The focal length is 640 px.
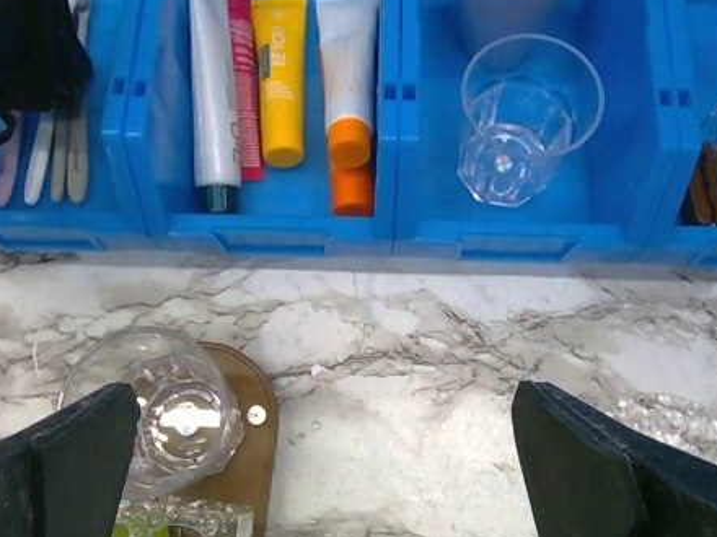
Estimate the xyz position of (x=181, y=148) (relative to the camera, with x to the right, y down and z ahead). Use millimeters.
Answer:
(-115, -77, 421)

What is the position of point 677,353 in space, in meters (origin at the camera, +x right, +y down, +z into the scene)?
(0.212, 0.057, 0.424)

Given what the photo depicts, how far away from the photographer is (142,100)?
0.36 metres

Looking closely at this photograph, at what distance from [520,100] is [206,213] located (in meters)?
0.22

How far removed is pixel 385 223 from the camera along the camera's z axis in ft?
1.27

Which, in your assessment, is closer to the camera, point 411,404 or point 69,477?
point 69,477

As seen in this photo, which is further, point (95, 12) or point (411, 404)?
point (95, 12)

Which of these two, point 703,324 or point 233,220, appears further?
point 703,324

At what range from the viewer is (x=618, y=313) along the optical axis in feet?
1.42

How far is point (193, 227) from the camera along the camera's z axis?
40.0cm

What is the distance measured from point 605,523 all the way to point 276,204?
38.5cm

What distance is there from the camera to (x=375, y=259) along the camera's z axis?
0.45 m

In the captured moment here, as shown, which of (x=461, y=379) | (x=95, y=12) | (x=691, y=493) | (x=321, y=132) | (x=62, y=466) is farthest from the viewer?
(x=95, y=12)

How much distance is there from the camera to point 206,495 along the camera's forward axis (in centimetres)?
37.3

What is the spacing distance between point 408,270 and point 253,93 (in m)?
0.17

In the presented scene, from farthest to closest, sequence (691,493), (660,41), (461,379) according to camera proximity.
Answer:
(461,379) → (660,41) → (691,493)

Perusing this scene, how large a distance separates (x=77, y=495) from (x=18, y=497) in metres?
0.02

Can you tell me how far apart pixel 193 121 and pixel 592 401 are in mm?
324

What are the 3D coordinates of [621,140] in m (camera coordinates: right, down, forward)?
(0.162, -0.078, 0.402)

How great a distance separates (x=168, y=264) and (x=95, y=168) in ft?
0.31

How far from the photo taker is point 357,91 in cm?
42.8

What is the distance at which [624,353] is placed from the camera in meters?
0.42

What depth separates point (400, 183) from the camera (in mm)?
370
